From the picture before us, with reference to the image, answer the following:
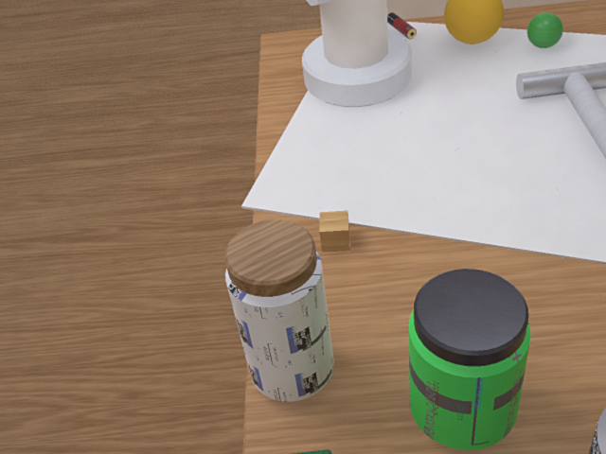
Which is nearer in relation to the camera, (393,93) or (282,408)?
(282,408)

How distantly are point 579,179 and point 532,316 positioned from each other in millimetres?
175

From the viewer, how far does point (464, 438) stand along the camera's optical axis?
0.492 meters

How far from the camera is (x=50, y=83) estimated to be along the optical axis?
2389 millimetres

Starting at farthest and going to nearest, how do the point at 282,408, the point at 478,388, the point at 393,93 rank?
the point at 393,93
the point at 282,408
the point at 478,388

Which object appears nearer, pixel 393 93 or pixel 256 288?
pixel 256 288

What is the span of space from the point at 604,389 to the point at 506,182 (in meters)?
0.232

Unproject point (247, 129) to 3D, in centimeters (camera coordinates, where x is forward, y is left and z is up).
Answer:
(209.3, 15.7, 27.7)

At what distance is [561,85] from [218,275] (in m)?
1.056

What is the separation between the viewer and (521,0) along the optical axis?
6.630ft

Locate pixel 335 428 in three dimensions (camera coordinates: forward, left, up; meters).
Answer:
(0.530, -0.023, -0.145)

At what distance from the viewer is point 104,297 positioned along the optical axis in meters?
1.675

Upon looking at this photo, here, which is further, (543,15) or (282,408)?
(543,15)

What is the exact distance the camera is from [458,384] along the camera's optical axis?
0.451 meters

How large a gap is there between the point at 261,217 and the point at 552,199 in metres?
0.269

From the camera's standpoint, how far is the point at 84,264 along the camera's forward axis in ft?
5.776

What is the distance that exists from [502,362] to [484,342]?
20 millimetres

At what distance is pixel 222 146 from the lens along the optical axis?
80.57 inches

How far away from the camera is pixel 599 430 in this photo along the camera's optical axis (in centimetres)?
37.9

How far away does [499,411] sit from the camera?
47.5cm

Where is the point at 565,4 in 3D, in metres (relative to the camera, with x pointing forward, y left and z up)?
(0.935, -0.332, 0.282)

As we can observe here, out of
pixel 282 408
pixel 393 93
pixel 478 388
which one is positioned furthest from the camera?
pixel 393 93

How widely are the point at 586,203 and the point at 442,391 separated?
291 mm
